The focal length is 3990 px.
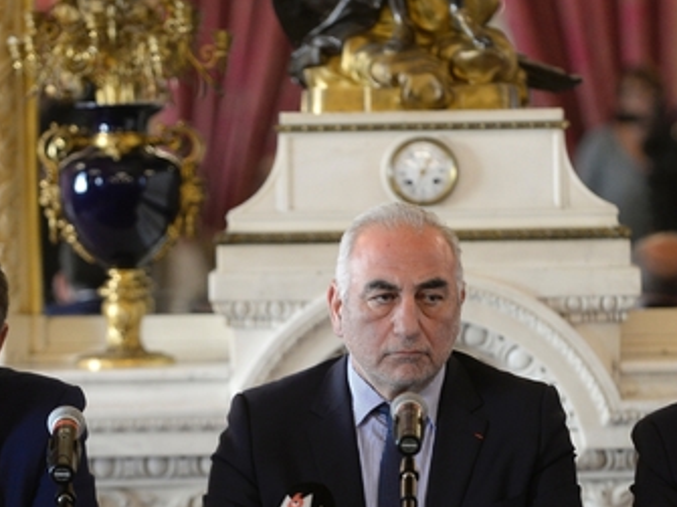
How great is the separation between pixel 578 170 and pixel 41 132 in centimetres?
192

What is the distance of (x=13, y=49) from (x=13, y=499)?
246 inches

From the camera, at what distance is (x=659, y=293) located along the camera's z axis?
1419cm

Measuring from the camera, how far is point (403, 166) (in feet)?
40.9

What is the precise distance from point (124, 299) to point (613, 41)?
2.16m

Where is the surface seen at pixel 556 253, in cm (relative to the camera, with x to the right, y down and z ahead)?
(67, 0, 1222)

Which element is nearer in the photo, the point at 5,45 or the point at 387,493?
the point at 387,493

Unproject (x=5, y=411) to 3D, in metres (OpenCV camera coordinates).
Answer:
(-0.61, 0.29, 7.36)

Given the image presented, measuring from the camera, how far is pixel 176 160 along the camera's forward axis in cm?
1341

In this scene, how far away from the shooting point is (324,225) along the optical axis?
487 inches

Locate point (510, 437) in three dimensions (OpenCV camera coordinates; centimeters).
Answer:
(32, 34, 736)

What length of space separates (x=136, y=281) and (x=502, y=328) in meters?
2.06

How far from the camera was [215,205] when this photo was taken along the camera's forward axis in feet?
47.0

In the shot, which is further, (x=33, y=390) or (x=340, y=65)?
(x=340, y=65)

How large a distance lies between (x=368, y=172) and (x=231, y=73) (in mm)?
2025

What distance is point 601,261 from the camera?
40.0 feet

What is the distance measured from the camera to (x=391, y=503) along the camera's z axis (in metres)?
7.19

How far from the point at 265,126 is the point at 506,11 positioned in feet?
3.17

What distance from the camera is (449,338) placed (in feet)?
23.4

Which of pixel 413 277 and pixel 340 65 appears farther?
pixel 340 65

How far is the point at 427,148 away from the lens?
1244 cm
